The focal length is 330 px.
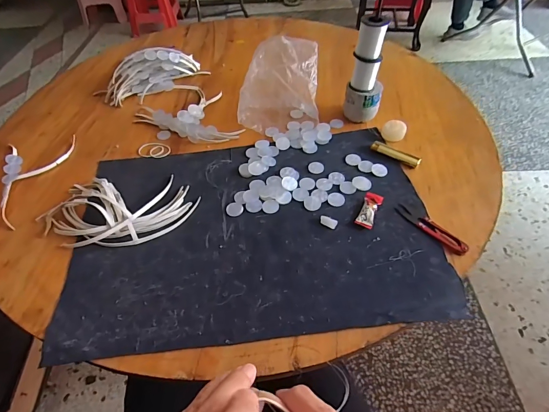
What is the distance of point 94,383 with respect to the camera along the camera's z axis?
0.993 meters

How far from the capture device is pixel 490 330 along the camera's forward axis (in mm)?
1077

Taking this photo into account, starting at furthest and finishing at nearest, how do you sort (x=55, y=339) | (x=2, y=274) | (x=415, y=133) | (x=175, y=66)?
(x=175, y=66) → (x=415, y=133) → (x=2, y=274) → (x=55, y=339)

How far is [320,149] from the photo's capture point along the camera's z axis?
1.933ft

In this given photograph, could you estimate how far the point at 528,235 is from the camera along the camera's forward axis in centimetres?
129.1

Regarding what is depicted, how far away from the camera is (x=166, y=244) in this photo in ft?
1.552

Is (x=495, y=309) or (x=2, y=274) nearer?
(x=2, y=274)

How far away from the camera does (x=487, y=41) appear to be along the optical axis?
2.178m

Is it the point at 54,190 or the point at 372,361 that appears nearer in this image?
the point at 54,190

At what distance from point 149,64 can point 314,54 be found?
1.164ft

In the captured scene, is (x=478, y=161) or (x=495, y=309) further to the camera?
(x=495, y=309)

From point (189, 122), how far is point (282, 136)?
18.5cm

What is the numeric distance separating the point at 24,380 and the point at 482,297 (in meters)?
1.362

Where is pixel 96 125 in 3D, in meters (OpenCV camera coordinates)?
(-0.360, -0.162, 0.654)

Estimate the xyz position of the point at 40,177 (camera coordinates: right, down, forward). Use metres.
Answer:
(-0.403, -0.050, 0.553)

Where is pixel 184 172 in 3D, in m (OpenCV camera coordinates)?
(-0.154, -0.057, 0.561)

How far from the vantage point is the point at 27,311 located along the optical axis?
0.406 metres

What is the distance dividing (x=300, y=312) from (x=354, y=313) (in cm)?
6.3

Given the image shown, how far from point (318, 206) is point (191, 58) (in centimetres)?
52.3

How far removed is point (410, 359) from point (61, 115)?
1135mm

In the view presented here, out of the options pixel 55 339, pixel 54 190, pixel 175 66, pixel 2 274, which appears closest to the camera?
pixel 55 339

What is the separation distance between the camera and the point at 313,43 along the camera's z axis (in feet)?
2.286

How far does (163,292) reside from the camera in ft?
1.381
